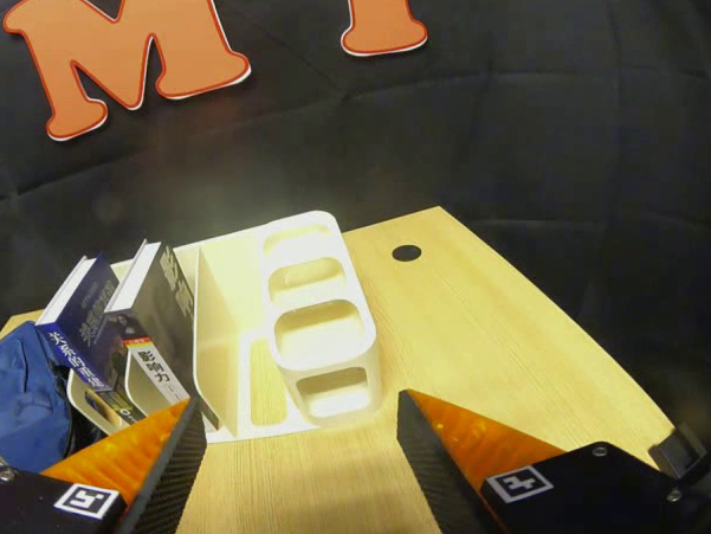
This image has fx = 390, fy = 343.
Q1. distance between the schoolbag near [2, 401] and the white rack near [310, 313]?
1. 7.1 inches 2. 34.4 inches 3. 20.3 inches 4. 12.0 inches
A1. 3

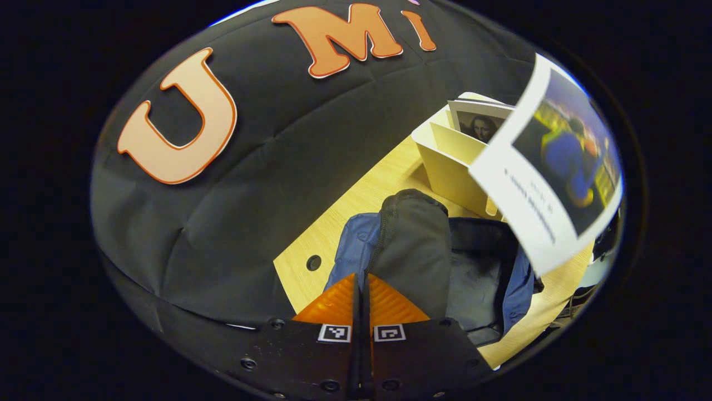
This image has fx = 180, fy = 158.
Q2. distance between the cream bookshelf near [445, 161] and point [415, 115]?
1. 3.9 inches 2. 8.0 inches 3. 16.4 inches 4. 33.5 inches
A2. 3

